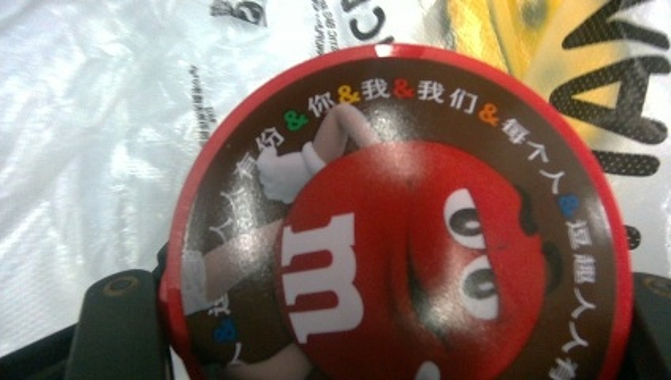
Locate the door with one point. Not found.
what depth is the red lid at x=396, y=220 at ~6.1 cm.
